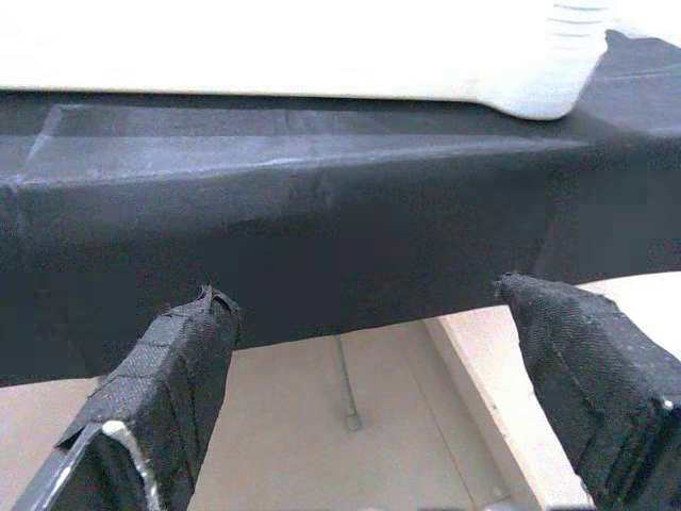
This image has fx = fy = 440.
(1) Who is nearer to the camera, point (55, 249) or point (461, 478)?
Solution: Point (55, 249) is nearer.
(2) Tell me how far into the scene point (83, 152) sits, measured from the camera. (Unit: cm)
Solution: Depth: 17.7 centimeters.
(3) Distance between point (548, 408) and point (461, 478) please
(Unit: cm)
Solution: My estimate is 80.3 centimeters.
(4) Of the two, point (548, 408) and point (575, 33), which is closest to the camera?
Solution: Point (548, 408) sits closer.
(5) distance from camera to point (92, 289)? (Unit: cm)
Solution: Looks like 18.6 centimeters.
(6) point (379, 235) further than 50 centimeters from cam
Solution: No
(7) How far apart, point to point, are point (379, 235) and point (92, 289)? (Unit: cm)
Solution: Around 13.0 centimeters, point to point.
